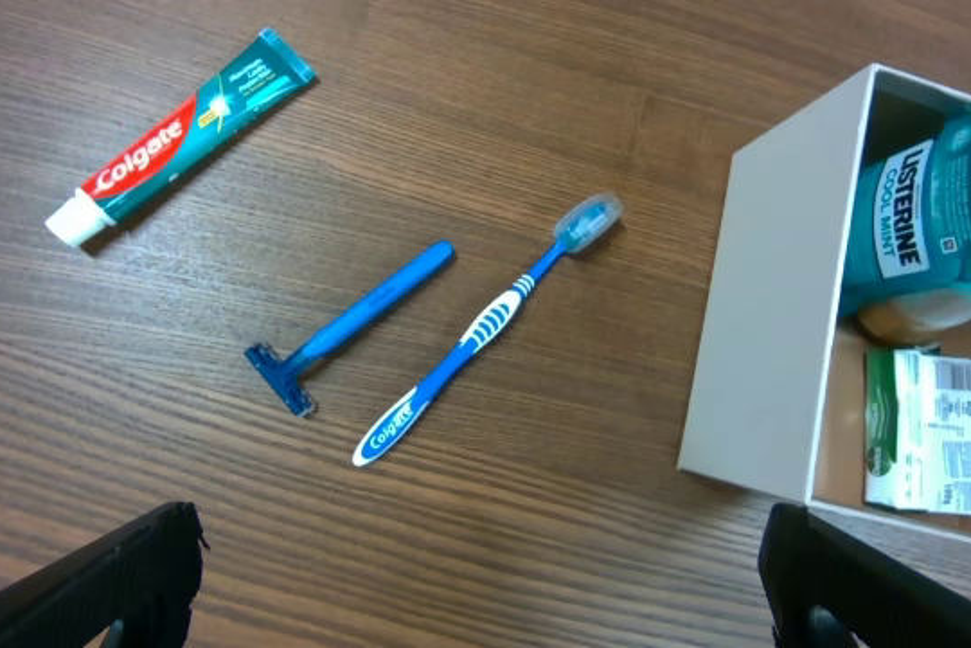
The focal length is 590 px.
1. Specify the displacement of the fingertips to the teal toothpaste tube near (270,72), resolved along the gripper's left-right, up-down and forward-back axes.
(A) 108 millimeters to the left; 58 millimeters down; 248 millimeters forward
(B) 108 millimeters to the left; 58 millimeters up; 248 millimeters forward
(C) 108 millimeters to the right; 58 millimeters up; 248 millimeters forward
(D) 108 millimeters to the right; 58 millimeters down; 248 millimeters forward
B
2. What is the teal mouthwash bottle's position relative to the fingertips, in the tool frame?
(A) 171 millimeters to the left; 21 millimeters down; 136 millimeters forward
(B) 171 millimeters to the right; 21 millimeters up; 136 millimeters forward
(C) 171 millimeters to the left; 21 millimeters up; 136 millimeters forward
(D) 171 millimeters to the right; 21 millimeters down; 136 millimeters forward
B
3. How far must I translate sideways so my jaws align with the blue-and-white toothbrush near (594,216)?
(A) 57 millimeters to the left
(B) 57 millimeters to the right
B
4. How deep is the blue-and-white toothbrush relative to the fingertips, in the gripper's pointing direction?
(A) 225 millimeters
(B) 463 millimeters
(C) 323 millimeters
(D) 664 millimeters
A
